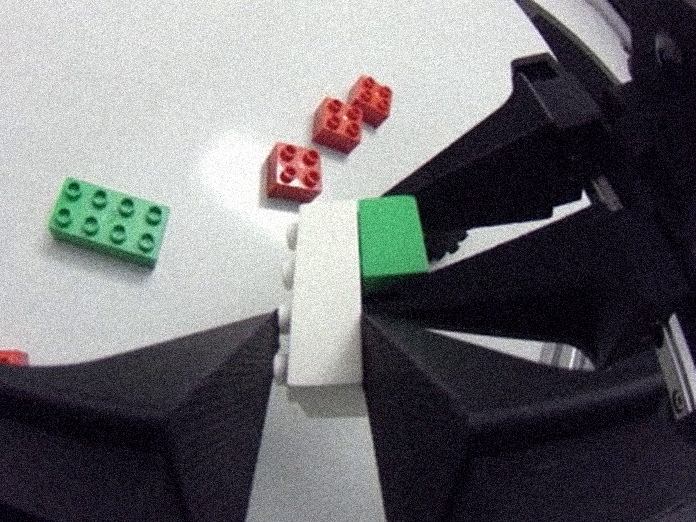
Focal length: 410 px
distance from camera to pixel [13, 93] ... 18.6cm
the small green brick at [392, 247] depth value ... 12.4cm
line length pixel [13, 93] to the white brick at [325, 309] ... 25.1cm
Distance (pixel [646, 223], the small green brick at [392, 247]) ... 7.5cm
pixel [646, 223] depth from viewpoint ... 8.8cm
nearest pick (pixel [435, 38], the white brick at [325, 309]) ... the white brick at [325, 309]
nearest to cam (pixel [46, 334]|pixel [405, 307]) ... pixel [405, 307]
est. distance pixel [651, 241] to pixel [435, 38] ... 43.1cm
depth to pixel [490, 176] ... 13.3cm
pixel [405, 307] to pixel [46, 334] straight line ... 18.3cm
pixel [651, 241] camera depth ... 8.4cm
